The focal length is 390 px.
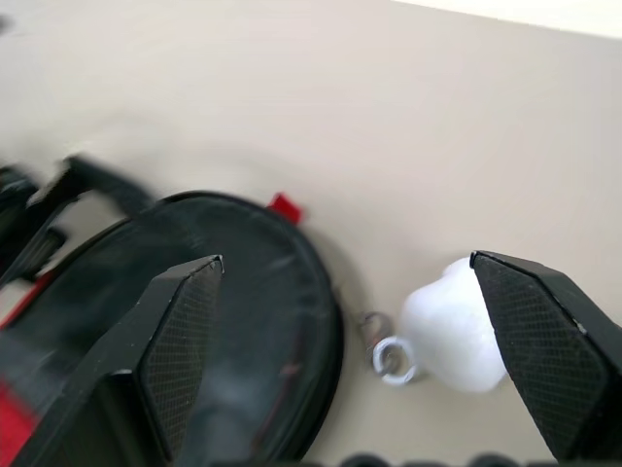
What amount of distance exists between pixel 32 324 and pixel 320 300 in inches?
6.74

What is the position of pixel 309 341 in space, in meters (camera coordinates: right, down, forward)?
(0.001, 0.054, 0.188)

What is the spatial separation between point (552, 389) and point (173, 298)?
0.074 m

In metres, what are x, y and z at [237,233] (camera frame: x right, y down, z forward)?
(-0.042, 0.000, 0.231)

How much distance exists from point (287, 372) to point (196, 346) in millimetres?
110

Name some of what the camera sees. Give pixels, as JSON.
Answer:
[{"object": "white zip-pull charm", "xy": [452, 326]}, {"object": "metal ring", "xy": [393, 358]}]

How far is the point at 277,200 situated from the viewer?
245 mm

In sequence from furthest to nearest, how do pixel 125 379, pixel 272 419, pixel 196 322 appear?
pixel 272 419, pixel 196 322, pixel 125 379

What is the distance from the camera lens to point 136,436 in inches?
2.47

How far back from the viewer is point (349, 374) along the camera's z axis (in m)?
0.191

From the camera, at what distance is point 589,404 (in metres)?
0.062

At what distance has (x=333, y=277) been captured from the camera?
0.224 meters

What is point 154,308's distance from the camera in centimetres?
7.0

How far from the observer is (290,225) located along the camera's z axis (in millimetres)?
228

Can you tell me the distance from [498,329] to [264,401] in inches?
4.76

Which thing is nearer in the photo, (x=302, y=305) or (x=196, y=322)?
(x=196, y=322)

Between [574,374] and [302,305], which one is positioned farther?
[302,305]

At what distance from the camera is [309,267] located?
0.212 metres
